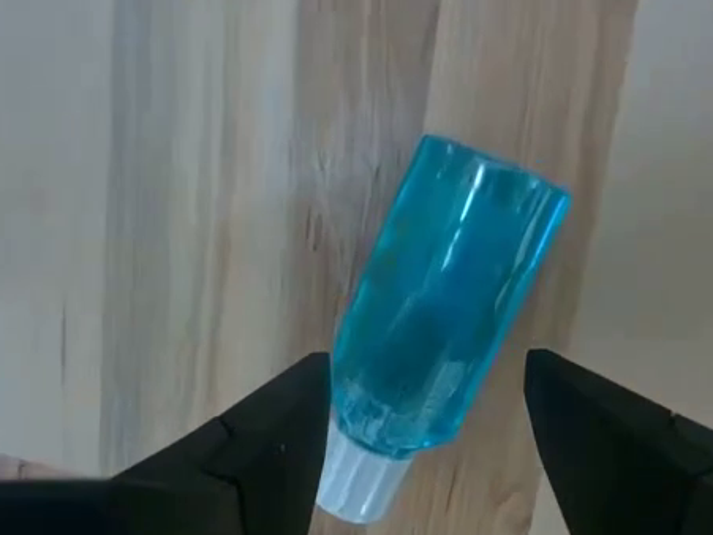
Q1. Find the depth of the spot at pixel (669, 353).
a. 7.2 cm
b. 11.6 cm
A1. b

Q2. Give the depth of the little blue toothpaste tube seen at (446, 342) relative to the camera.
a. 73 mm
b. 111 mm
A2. b

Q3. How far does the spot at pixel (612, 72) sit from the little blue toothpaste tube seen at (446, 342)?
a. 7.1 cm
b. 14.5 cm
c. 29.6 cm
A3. a

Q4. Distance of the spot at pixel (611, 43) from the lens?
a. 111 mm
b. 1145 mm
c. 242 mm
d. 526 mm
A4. a

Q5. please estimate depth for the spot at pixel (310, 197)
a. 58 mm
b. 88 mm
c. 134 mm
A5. c

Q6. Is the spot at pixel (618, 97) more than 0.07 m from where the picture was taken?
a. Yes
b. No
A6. a

